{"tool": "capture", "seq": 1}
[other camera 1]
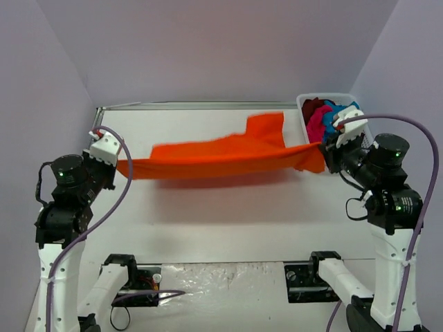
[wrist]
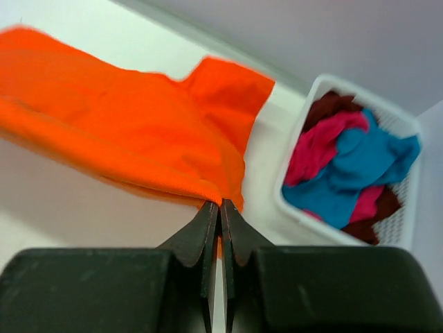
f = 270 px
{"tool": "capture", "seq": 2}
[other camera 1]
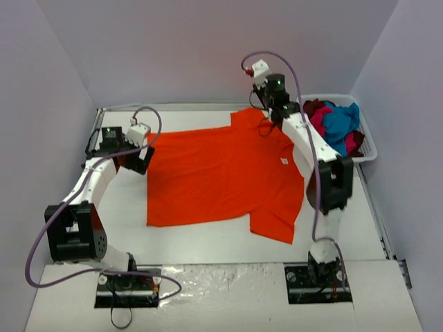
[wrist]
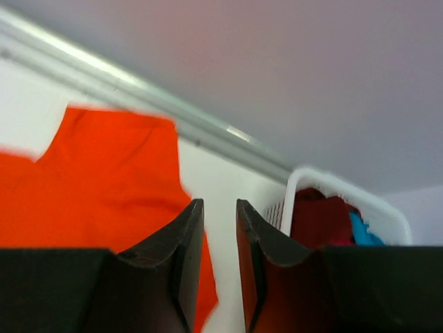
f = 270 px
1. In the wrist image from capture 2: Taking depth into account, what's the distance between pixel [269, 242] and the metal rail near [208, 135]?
36.8 centimetres
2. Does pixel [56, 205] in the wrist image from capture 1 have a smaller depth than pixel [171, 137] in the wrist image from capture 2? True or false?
false
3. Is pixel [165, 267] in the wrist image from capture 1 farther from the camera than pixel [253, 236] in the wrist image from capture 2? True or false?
false
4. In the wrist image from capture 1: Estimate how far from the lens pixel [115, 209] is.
50.7 centimetres
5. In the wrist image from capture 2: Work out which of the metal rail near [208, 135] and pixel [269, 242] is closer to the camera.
pixel [269, 242]
